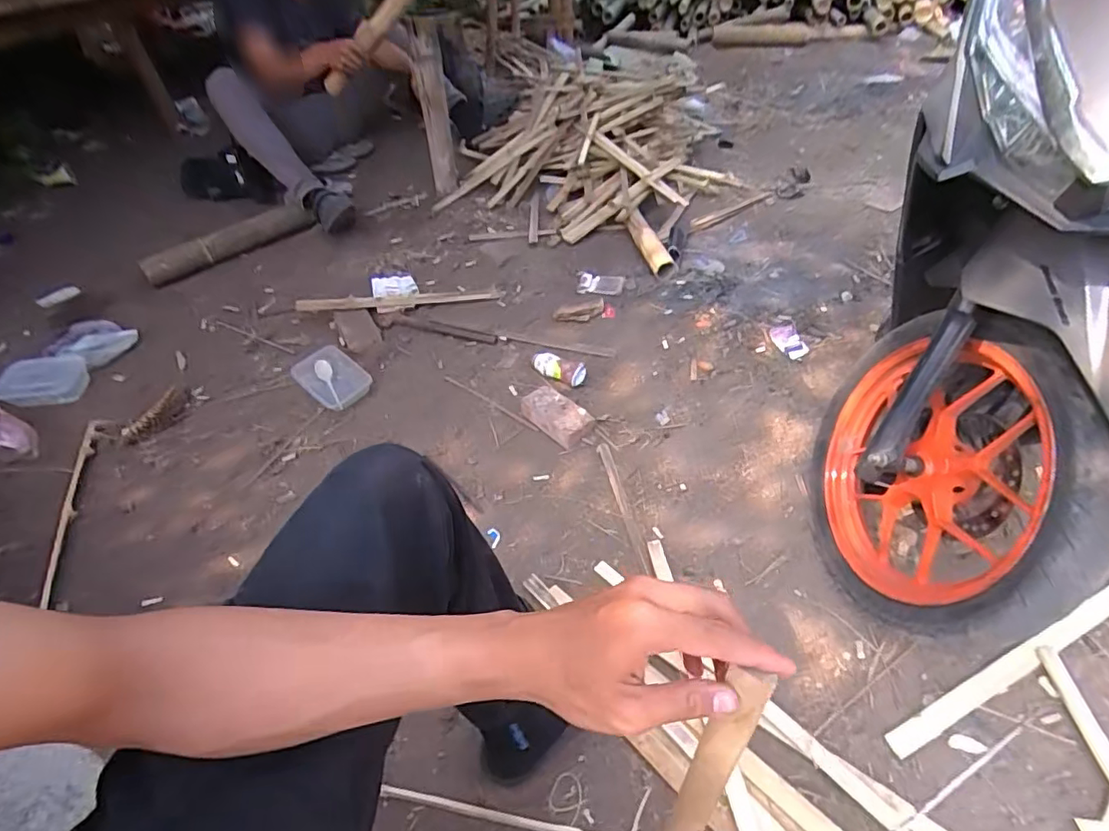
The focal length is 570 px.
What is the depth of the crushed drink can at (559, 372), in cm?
129.4
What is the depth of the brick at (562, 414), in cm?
120.4
